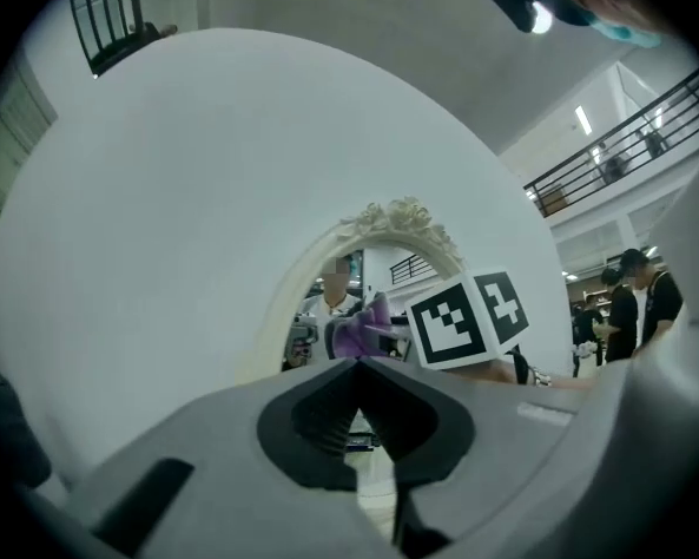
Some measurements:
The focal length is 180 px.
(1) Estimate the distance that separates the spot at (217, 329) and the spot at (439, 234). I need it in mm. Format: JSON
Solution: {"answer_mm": 450}
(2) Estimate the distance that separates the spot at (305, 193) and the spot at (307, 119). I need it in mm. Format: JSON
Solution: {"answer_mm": 255}
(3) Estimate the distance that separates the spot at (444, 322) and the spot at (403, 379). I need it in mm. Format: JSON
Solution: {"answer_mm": 65}
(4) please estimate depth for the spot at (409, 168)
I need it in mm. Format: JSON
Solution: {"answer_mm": 429}
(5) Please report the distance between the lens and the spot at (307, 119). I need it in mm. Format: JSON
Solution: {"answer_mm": 353}
